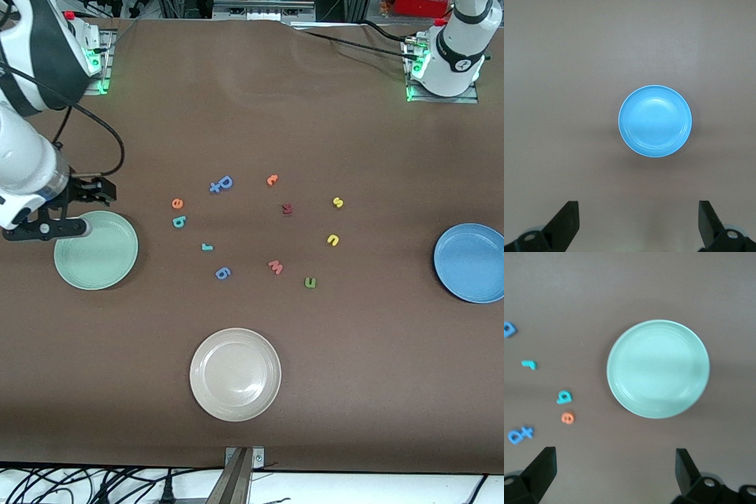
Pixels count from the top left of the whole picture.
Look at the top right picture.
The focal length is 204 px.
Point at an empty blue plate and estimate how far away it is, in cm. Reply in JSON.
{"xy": [656, 121], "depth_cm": 56.6}
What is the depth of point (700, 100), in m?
0.56
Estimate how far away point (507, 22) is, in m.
0.53
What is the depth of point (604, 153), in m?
0.59
